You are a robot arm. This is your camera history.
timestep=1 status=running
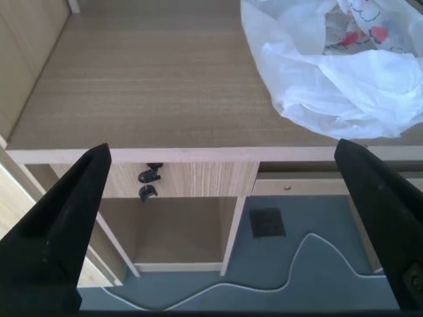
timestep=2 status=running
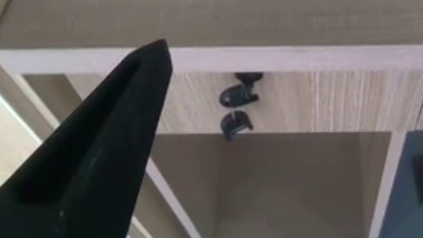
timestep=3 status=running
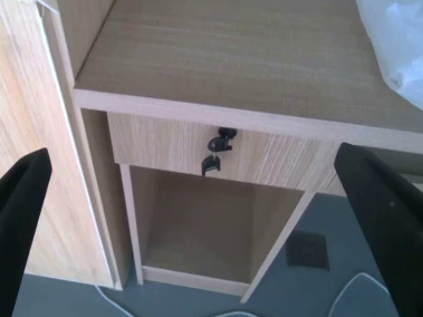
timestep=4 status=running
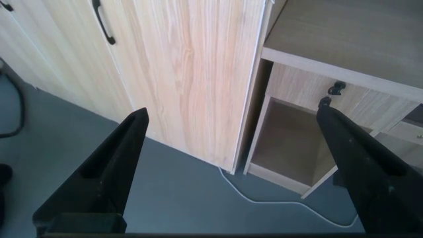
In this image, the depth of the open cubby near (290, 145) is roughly nine hundred fifty-eight millimetres.
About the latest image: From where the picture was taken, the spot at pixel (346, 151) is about one hundred millimetres away.
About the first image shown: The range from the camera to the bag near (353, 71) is two hundred ninety-one millimetres.
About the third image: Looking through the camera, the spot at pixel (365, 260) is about one thousand sixty-seven millimetres away.
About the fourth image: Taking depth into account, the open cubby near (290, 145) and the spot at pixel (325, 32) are five hundred seventy-eight millimetres apart.
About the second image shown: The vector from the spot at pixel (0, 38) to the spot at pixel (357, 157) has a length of six hundred sixty-two millimetres.
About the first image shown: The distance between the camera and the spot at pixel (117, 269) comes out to eight hundred six millimetres.
